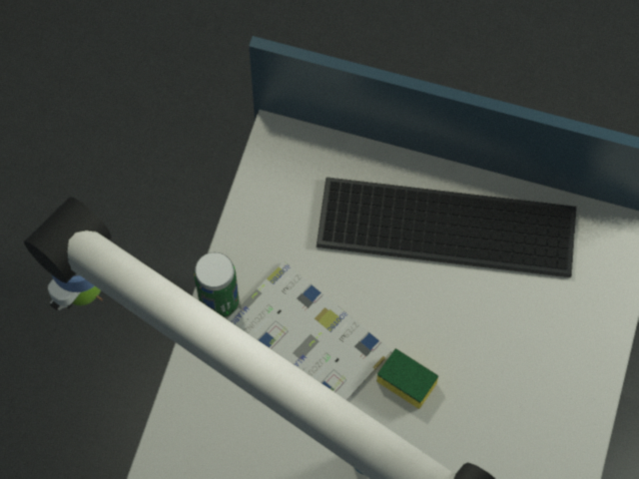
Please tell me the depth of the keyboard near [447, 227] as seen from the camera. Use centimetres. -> 262 cm.
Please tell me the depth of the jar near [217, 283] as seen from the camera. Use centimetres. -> 244 cm.
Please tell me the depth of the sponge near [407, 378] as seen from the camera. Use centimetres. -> 248 cm.
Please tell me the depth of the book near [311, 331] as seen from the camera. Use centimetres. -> 255 cm.
